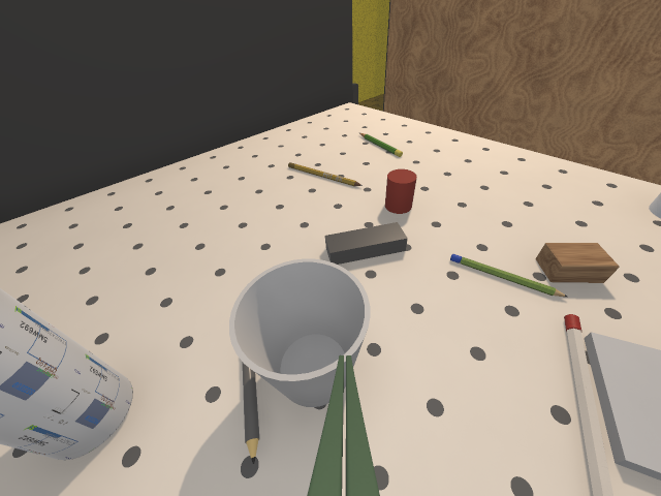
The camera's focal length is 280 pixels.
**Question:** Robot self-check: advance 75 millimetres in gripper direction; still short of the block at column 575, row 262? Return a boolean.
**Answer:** true

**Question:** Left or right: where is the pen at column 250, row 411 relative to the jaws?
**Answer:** Hmm, left.

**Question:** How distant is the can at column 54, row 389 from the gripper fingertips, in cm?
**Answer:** About 15.4 centimetres from the can at column 54, row 389.

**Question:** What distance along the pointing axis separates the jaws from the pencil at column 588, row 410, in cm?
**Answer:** Approximately 4.9 centimetres.

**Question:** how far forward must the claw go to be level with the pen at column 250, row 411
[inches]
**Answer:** Estimated 1.9 inches.

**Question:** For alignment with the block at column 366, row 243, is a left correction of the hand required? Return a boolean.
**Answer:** false

